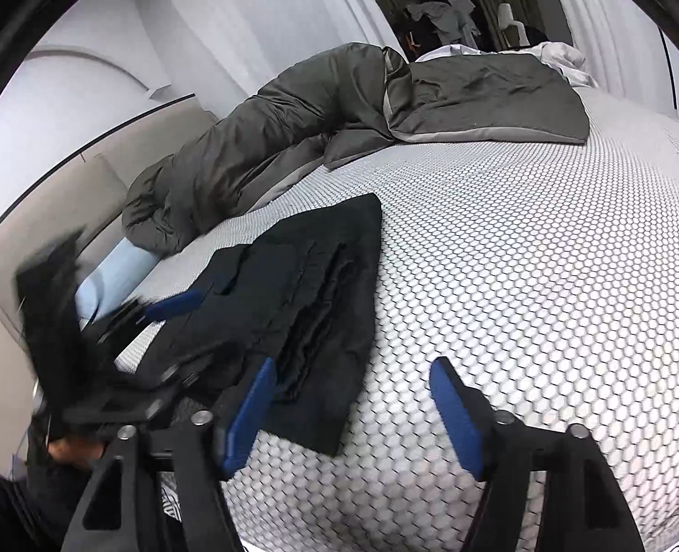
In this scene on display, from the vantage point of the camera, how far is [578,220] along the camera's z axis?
224mm

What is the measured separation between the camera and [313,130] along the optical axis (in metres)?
0.826

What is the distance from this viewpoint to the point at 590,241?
197 millimetres

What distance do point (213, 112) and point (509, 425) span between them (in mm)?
2728

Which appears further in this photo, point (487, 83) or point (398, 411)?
point (487, 83)

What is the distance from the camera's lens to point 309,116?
2.609ft

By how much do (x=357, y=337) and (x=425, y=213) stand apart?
0.212 metres

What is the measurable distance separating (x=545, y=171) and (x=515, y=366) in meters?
0.322

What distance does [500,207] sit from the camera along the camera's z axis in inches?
11.94

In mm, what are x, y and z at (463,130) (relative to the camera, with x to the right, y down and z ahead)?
(265, -325, 528)

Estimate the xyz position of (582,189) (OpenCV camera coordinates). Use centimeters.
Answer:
(30.9, -11.9, 25.6)

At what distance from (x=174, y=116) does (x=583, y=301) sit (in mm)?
2229

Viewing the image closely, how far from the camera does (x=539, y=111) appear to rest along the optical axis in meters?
0.444

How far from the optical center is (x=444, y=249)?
291mm

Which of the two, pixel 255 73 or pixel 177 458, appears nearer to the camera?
pixel 177 458

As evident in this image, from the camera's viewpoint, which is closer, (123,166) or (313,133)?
(313,133)

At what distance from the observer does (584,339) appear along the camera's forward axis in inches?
5.65
